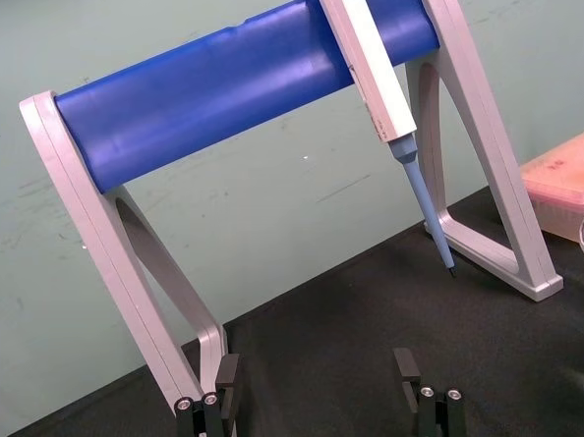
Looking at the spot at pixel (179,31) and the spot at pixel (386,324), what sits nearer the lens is the spot at pixel (386,324).
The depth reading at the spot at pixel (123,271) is twenty-seven centimetres.
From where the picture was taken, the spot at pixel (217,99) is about twenty-six centimetres away.
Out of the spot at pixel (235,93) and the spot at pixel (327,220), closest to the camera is the spot at pixel (235,93).
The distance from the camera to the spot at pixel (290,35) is twenty-six centimetres.
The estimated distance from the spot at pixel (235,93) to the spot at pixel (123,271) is fourteen centimetres.
